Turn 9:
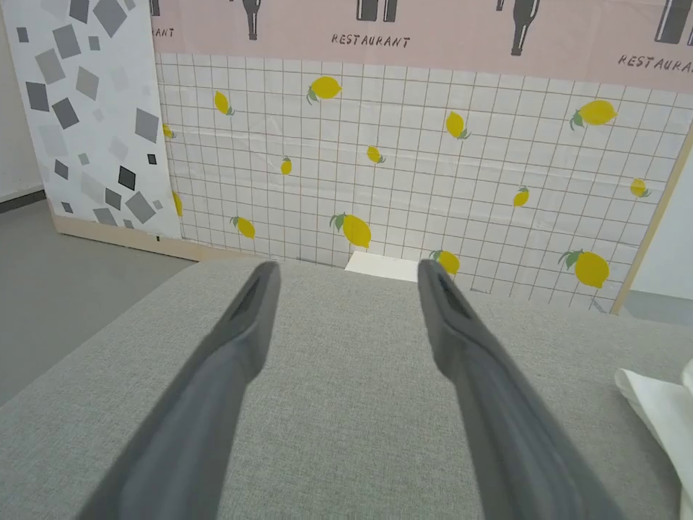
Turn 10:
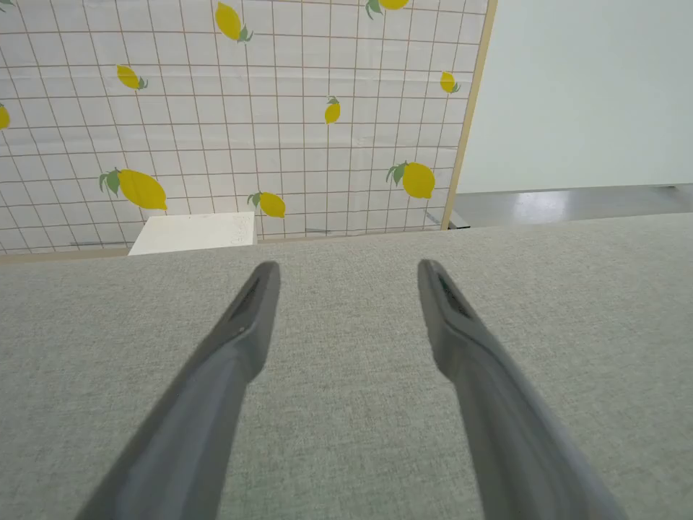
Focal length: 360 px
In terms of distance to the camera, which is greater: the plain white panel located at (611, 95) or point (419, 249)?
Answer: plain white panel located at (611, 95)
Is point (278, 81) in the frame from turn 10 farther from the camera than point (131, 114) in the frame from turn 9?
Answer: nope
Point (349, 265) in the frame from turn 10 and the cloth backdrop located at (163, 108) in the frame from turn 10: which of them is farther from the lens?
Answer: cloth backdrop located at (163, 108) in the frame from turn 10
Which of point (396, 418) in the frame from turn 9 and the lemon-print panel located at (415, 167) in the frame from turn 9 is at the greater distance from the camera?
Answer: lemon-print panel located at (415, 167) in the frame from turn 9
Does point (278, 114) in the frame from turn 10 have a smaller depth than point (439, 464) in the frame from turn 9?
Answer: nope
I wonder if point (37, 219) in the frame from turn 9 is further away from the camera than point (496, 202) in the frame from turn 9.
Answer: yep
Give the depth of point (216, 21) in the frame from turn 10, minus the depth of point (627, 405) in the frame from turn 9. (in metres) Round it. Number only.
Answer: 0.29
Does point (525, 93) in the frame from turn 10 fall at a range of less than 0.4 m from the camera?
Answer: nope
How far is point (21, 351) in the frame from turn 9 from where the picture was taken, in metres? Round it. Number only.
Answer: 0.82
